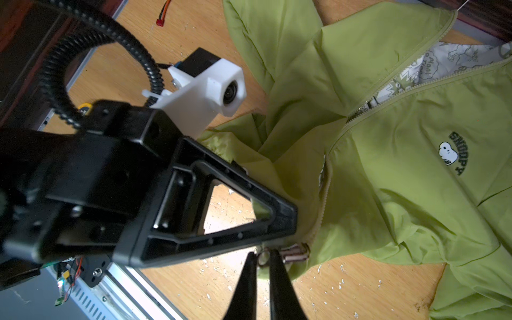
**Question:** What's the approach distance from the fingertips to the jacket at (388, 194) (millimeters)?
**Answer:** about 168 millimeters

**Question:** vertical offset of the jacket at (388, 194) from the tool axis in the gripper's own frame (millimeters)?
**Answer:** down 90 millimeters

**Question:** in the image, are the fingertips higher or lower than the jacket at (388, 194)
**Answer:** lower

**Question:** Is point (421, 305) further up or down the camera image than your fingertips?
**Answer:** down

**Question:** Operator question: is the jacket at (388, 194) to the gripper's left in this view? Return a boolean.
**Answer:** false

